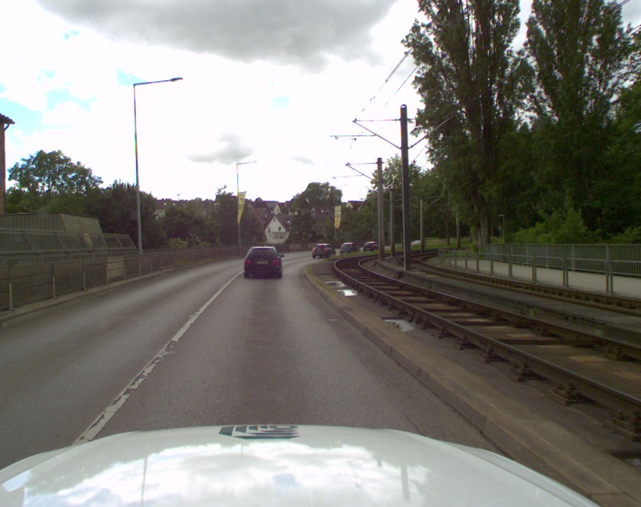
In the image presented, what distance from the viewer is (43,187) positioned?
45672 mm

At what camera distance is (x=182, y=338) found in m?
7.67

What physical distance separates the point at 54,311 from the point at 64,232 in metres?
9.30

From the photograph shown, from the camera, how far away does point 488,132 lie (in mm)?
43172

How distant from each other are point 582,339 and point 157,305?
359 inches

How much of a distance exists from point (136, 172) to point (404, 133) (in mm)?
14316

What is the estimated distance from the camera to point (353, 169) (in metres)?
33.0

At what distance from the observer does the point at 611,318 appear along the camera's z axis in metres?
7.79

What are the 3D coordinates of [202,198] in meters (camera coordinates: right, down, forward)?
(-16.26, -7.29, 62.32)

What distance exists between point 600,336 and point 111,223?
4672cm

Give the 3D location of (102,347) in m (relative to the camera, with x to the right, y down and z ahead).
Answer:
(-3.36, 1.42, 6.92)

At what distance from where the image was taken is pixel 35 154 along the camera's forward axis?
146 feet

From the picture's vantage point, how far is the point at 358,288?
49.4 feet

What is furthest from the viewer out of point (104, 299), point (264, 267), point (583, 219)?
point (583, 219)

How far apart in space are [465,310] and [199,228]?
47.6 meters

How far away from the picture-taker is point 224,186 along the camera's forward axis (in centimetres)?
6322

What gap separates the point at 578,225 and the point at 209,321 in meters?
24.7

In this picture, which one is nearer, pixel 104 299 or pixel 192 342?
pixel 192 342

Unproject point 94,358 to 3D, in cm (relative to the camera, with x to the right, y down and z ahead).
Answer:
(-313, 142, 620)

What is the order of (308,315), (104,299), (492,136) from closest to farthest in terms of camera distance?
(308,315)
(104,299)
(492,136)

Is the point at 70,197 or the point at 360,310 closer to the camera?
the point at 360,310

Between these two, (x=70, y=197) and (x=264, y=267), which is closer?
(x=264, y=267)

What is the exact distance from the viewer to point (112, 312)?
10.5m
